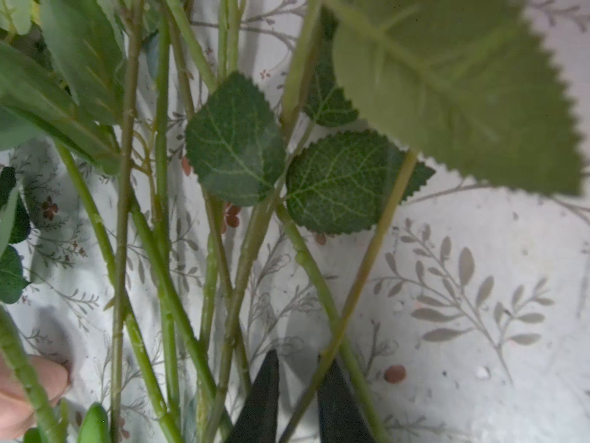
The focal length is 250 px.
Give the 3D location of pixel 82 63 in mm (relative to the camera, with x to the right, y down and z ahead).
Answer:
(-88, -61, 104)

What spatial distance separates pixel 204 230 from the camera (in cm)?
11.6

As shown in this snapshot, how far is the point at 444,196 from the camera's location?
0.279ft

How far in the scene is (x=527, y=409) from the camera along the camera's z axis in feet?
0.251

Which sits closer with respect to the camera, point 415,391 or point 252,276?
point 415,391

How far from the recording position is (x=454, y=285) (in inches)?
3.30

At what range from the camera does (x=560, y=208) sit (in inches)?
2.95

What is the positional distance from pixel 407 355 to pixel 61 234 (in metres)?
0.195

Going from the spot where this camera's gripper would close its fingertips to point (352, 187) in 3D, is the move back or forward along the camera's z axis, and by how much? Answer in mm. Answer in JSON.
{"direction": "back", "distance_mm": 20}

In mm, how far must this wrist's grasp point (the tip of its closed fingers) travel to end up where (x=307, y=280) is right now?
30

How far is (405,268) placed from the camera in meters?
0.089

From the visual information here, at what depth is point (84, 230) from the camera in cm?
14.4

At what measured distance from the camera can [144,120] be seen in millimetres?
129

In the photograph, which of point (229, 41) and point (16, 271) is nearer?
point (229, 41)

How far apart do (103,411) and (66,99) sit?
0.121 m

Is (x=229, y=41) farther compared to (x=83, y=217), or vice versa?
(x=83, y=217)

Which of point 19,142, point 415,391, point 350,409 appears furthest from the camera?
point 19,142

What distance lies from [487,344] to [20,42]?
0.251 metres

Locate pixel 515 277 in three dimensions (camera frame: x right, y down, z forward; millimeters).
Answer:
(70, 17, 78)

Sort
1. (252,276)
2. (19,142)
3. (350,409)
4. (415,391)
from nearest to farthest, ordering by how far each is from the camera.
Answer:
(350,409) < (415,391) < (252,276) < (19,142)

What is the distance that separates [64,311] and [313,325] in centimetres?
15.3

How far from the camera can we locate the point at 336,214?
2.95 inches

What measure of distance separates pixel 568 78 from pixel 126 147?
0.160 metres

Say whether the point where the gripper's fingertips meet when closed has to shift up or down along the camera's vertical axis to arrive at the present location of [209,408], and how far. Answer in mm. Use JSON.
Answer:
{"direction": "down", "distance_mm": 21}

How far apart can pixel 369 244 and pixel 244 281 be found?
49mm

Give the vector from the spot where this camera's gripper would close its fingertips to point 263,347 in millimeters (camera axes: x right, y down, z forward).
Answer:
(-13, -1, 11)

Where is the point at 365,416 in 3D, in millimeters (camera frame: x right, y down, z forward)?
(25, 65, 88)
